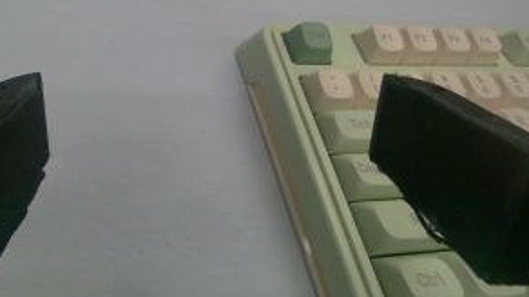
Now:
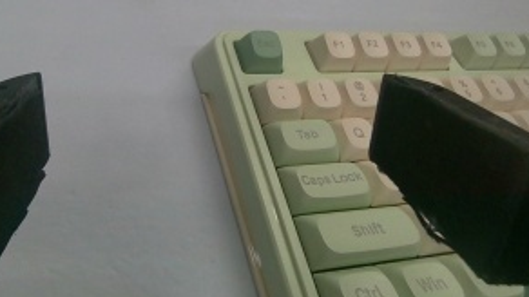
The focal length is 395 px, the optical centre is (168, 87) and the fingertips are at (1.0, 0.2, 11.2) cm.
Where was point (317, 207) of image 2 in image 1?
[374, 194]
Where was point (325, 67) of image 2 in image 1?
[373, 60]
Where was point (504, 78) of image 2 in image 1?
out of view
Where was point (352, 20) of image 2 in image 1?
[392, 16]
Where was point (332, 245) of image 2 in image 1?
[391, 231]
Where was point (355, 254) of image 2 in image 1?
[415, 240]
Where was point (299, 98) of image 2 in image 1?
[351, 89]
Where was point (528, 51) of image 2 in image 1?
out of view
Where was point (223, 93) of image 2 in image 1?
[273, 83]
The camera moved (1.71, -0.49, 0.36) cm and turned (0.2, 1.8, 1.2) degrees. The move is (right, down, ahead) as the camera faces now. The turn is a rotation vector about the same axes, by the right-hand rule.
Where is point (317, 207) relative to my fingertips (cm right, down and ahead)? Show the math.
In image 1: (374, 194)
Lens distortion: small
With the camera's turn undone = (374, 194) rotated by (-0.2, -1.8, -1.2) degrees = (361, 190)
Disparity in x = 361 - 317 = 44 px
Pixels from centre = 361 - 168 = 193 px
Depth = (focal length · move right - pixels from centre · move ahead) / disparity = (395 · 1.71 - 193 · 0.36) / 44 = (675.45 - 69.48) / 44 = 605.97 / 44 = 13.8 cm
Right of the camera = (x - centre x) · depth / focal length = (317 - 168) · 13.8 / 395 = 5.2 cm
Down from the camera = (y - centre y) · depth / focal length = (207 - 87) · 13.8 / 395 = 4.2 cm
From the fingertips = (right, down, depth) - fingertips = (5.2, 4.2, 13.8) - (1.0, 0.2, 11.2) = (4.2, 4.0, 2.6) cm
Is that point where the fingertips would close? no
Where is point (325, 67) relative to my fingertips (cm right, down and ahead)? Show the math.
In image 1: (373, 60)
Lens distortion: small
With the camera's turn undone = (373, 60) rotated by (-0.2, -1.8, -1.2) degrees = (357, 58)
Disparity in x = 357 - 325 = 32 px
Pixels from centre = 357 - 168 = 189 px
Depth = (focal length · move right - pixels from centre · move ahead) / disparity = (395 · 1.71 - 189 · 0.36) / 32 = (675.45 - 68.04) / 32 = 607.41 / 32 = 19.0 cm
Right of the camera = (x - centre x) · depth / focal length = (325 - 168) · 19.0 / 395 = 7.6 cm
Down from the camera = (y - centre y) · depth / focal length = (67 - 87) · 19.0 / 395 = -1.0 cm
From the fingertips = (right, down, depth) - fingertips = (7.6, -1.0, 19.0) - (1.0, 0.2, 11.2) = (6.6, -1.2, 7.8) cm
Is that point where the fingertips would close? no
